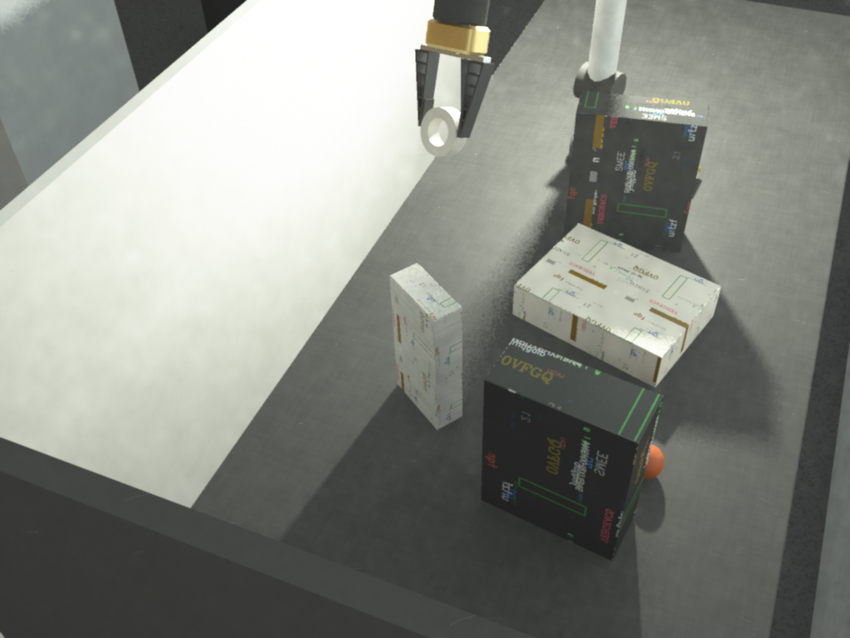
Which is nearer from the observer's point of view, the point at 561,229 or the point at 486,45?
the point at 486,45

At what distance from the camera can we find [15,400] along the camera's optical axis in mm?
1076

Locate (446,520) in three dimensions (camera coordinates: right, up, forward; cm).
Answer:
(2.3, -22.2, 101.3)

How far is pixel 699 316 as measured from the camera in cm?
116.2

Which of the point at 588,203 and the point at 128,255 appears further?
the point at 588,203

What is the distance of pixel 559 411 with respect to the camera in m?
0.86

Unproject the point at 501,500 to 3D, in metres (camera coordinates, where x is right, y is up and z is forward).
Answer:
(0.084, -0.199, 1.007)

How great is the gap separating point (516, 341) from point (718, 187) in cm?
65.9

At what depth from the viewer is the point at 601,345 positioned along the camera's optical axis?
45.55 inches

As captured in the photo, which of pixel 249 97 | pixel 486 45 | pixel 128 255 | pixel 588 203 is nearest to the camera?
pixel 486 45

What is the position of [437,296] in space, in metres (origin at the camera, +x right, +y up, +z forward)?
(0.014, 0.025, 0.998)

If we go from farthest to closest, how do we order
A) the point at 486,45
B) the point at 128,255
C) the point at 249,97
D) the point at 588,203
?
the point at 249,97 > the point at 588,203 > the point at 128,255 > the point at 486,45

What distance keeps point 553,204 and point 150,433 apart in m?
0.70

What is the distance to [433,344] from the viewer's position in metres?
1.00

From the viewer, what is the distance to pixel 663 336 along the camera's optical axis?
1125 millimetres

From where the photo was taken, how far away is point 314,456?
1.08 metres

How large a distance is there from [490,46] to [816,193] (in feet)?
6.03

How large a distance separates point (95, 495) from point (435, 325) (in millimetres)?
503

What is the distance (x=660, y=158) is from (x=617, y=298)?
0.662 feet

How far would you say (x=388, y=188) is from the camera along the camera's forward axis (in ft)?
6.57

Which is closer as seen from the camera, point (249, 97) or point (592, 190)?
point (592, 190)

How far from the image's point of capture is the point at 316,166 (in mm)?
1650

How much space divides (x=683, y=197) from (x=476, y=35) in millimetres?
410
